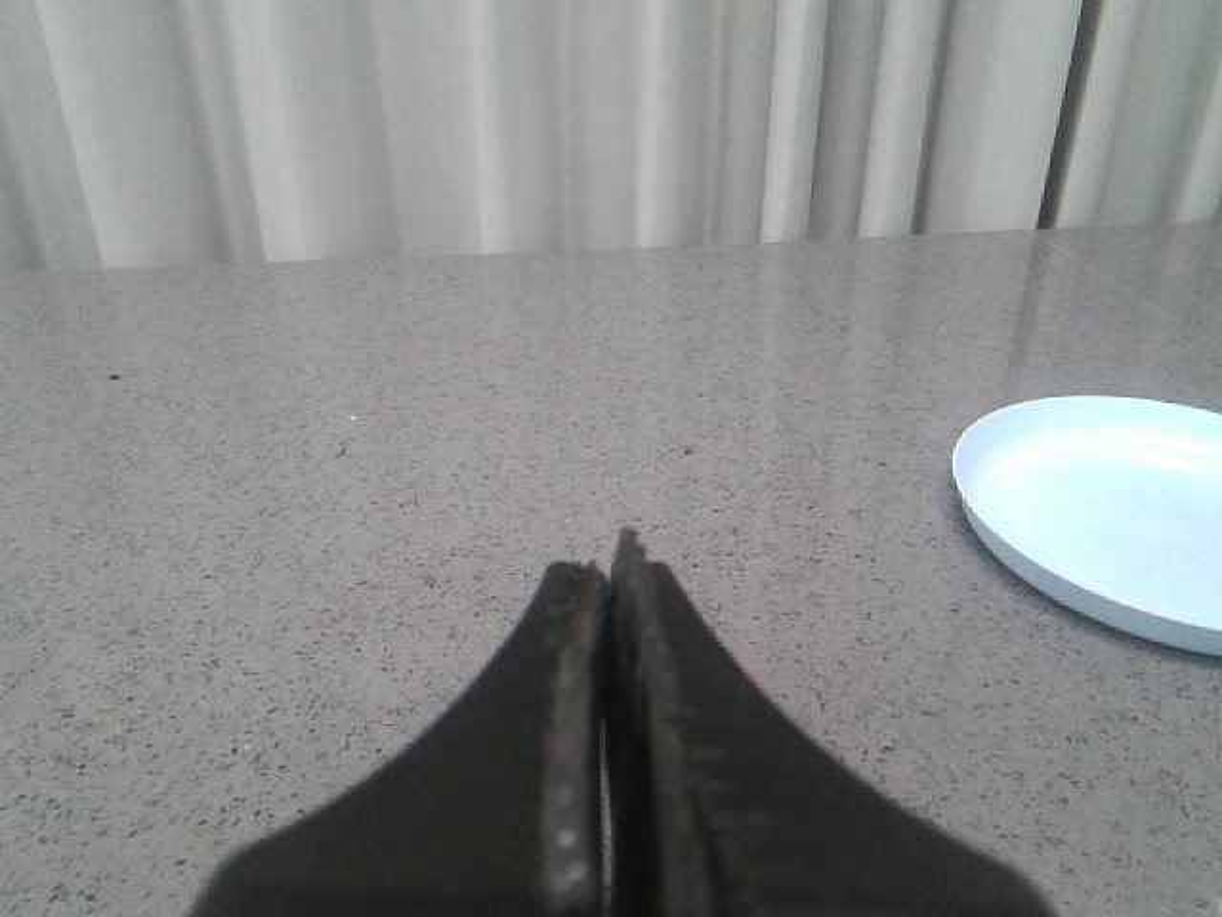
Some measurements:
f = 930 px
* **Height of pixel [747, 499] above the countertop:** 0.0cm.
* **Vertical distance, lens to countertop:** 24.9cm.
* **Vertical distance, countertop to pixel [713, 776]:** 19.1cm.
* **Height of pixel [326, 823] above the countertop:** 19.5cm.
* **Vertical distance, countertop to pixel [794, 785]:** 19.0cm.
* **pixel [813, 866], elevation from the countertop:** 19.5cm.
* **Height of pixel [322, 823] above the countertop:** 19.5cm.
